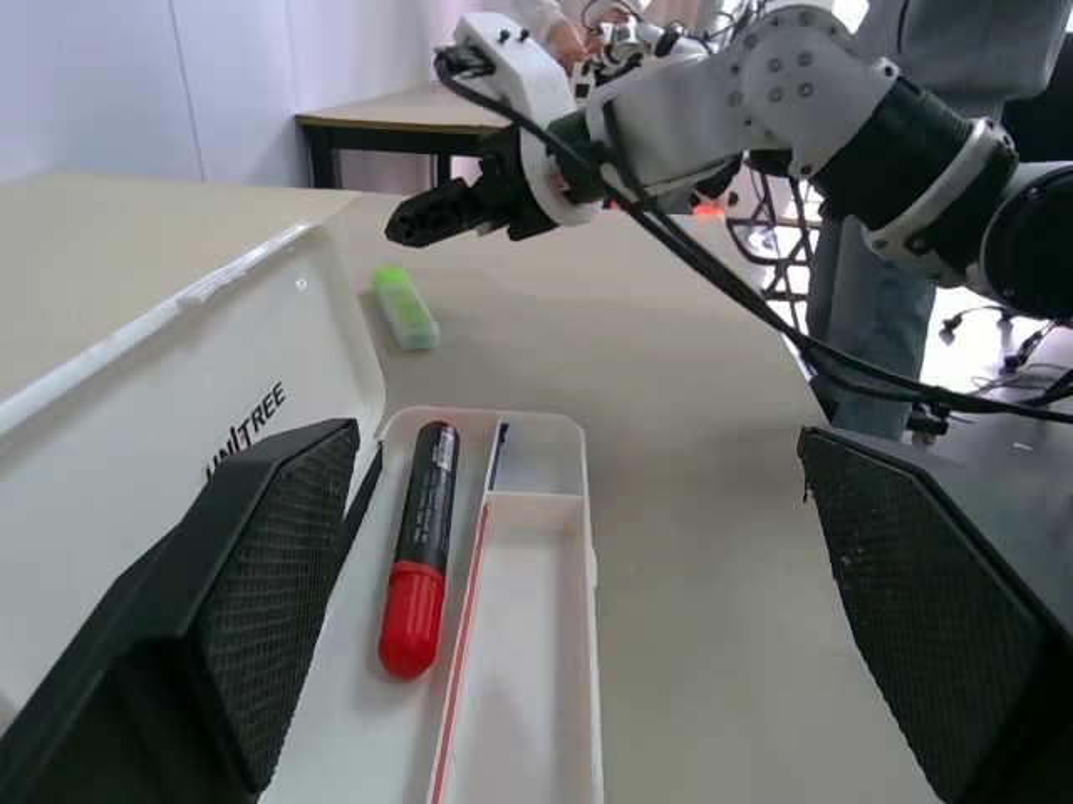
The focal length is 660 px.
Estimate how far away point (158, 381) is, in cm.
14.5
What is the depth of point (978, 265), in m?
0.277
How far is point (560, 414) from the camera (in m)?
0.332
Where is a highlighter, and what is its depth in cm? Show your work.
Location: (401, 309)
Endpoints: (384, 319), (421, 301)
Size in the image = √((421 - 384)² + (319 - 301)²) = 41 px
Physical size ≈ 2.6 cm
Depth = focal length · physical size / size in the image = 660 · 2.6 / 41 = 41.9 cm
